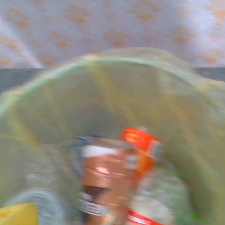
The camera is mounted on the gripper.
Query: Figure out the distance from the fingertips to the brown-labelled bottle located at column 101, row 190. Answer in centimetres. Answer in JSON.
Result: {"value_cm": 13.6}
